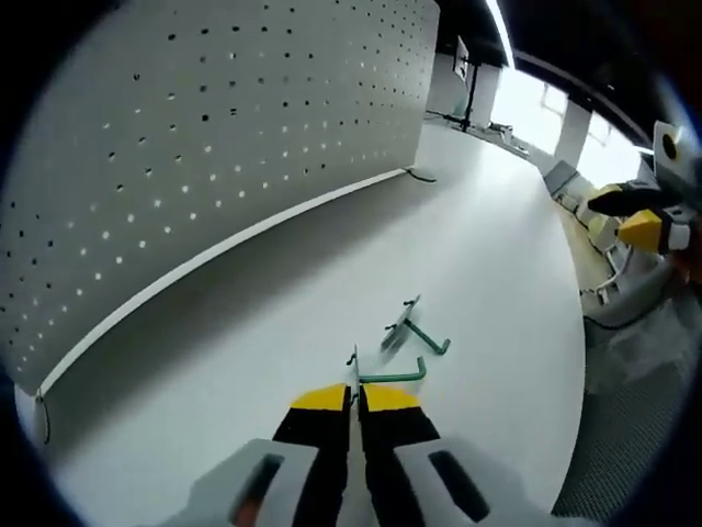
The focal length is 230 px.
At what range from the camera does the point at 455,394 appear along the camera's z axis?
127 mm

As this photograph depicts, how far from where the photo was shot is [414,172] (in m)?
0.406

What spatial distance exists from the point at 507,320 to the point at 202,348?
24.9cm

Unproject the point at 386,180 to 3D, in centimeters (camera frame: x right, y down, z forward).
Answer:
(5.6, -15.3, 35.9)

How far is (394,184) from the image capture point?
13.71 inches

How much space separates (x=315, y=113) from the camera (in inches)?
7.57

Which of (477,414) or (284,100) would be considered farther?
(284,100)

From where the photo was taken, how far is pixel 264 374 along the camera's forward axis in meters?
0.128

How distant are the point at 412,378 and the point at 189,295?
18.6 cm

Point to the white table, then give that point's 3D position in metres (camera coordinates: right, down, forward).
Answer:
[483,275], at (0.135, 0.001, 0.213)

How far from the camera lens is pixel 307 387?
126 mm

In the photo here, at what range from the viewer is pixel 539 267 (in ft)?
0.780

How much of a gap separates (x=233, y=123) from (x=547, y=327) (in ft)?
1.123

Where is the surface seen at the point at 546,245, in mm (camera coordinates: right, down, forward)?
(326, -47, 286)

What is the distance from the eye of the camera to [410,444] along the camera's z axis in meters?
0.055

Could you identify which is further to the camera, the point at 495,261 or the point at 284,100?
the point at 495,261

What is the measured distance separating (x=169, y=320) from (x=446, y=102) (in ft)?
17.393

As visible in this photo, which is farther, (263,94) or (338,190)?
(338,190)
